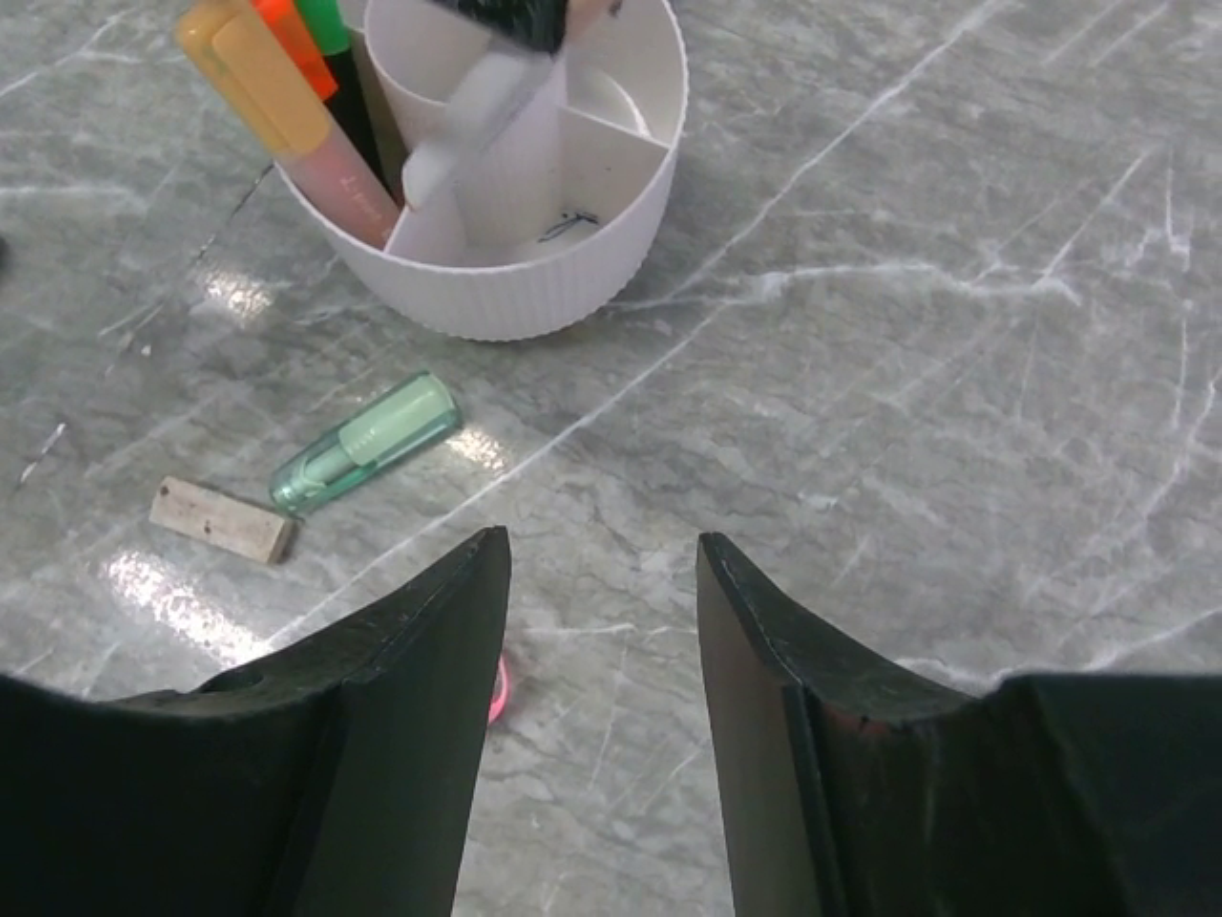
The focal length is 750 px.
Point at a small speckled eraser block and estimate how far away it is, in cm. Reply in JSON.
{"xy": [193, 511], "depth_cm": 30.8}
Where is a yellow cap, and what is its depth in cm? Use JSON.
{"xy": [222, 37], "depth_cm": 20.7}
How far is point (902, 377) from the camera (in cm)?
34.6
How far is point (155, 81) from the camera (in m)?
0.357
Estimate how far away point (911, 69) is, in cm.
37.8
